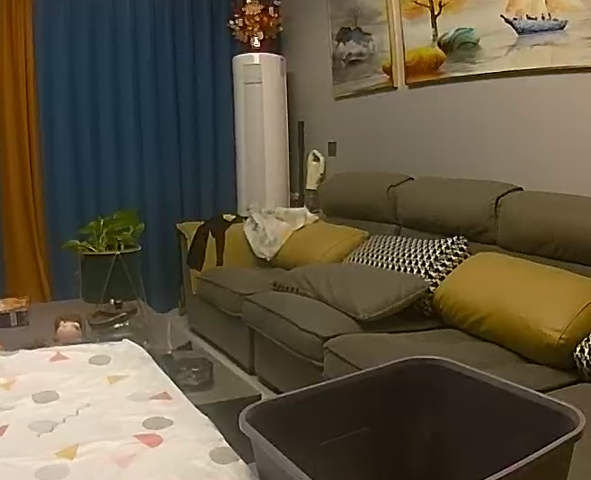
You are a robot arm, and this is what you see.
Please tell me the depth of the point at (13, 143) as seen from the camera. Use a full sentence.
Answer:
Along the camera's viewing axis, the point at (13, 143) is 3.06 metres out.
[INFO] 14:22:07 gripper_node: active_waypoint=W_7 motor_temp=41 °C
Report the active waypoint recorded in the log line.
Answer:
The active waypoint is W_7.
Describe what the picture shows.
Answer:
A living room with a grey sectional sofa covered in cushions, blue and orange curtains, a tall white cylindrical unit, paintings on the wall, a potted plant, and an empty dark bin beside a patterned cloth in the foreground.
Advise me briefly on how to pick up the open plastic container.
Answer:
Grip it by the rim.
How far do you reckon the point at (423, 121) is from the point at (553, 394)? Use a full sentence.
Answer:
Measured in 3D, the distance from the point at (423, 121) to the point at (553, 394) is 1.75 metres.
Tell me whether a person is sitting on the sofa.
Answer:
No, nobody is sitting on the sofa.
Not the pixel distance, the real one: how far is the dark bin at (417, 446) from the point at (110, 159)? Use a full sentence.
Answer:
The actual distance between the dark bin at (417, 446) and the point at (110, 159) is close to 3.19 metres.
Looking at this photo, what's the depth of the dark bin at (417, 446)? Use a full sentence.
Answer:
The dark bin at (417, 446) appears at a camera distance of 0.55 metres.
